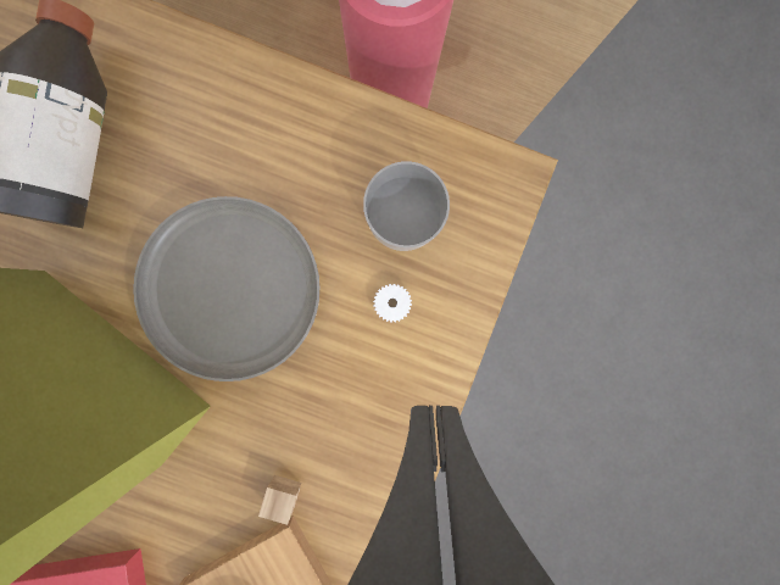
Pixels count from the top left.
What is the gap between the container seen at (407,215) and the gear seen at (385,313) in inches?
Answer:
1.0in
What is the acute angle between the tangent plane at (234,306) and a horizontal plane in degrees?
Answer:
0°
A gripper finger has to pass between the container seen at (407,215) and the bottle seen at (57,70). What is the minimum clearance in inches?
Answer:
7.4in
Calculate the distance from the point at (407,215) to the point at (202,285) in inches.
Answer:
6.3in
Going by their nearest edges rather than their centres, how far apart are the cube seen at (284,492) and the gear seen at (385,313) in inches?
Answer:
5.3in
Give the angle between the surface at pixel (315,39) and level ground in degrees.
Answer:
90°
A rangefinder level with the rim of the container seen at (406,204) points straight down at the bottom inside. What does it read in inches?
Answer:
1.2in
